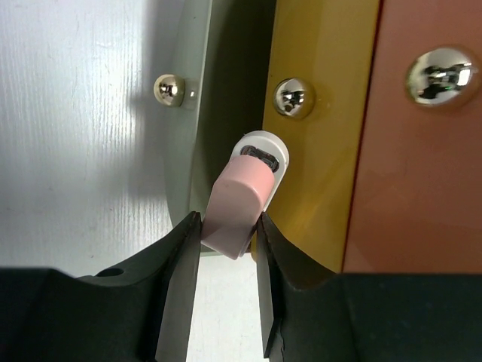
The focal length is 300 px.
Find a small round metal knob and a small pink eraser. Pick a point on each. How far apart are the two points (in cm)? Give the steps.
Small round metal knob: at (169, 90), depth ≈ 19.9 cm
Small pink eraser: at (239, 207), depth ≈ 12.3 cm
Offset in the image plane ≈ 8.8 cm
Depth offset = 19.9 - 12.3 = 7.6 cm
Total distance = √(offset in the image plane² + depth offset²) = √(8.8² + 7.6²) = 11.6 cm
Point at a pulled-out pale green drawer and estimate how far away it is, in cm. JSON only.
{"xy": [189, 45], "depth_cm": 19.6}
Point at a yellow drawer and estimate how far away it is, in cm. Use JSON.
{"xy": [324, 167], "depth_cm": 15.2}
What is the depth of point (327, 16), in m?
0.152
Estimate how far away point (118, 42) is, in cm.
23.6
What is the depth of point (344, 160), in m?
0.142
